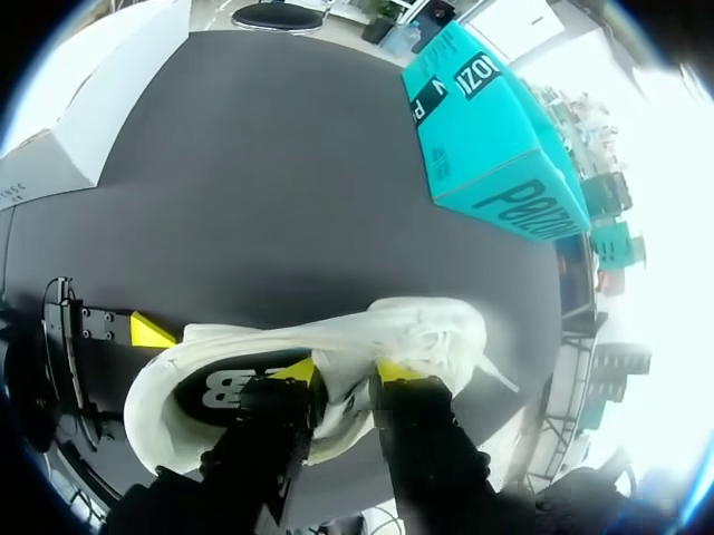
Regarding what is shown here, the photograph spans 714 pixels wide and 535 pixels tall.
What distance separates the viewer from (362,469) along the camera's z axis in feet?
0.625

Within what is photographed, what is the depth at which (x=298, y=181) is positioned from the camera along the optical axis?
0.683 ft

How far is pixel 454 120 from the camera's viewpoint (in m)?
0.224

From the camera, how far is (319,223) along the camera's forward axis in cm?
21.2

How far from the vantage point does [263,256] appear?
0.187 metres

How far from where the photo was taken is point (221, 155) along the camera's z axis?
17.9 centimetres

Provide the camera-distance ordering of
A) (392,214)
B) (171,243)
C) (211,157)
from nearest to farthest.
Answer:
(171,243) → (211,157) → (392,214)

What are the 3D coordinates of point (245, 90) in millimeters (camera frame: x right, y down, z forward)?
(-120, -208, 194)

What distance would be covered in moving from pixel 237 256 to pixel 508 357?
428 millimetres

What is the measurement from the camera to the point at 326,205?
217mm

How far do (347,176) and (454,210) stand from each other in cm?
15.7

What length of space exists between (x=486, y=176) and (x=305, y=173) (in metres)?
0.186

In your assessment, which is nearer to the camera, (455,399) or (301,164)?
(301,164)

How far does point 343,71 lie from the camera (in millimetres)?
257

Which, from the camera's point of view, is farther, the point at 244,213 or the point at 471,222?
the point at 471,222

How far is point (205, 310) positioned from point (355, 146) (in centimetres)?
22.6

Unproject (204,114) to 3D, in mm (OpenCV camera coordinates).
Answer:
(-153, -165, 172)

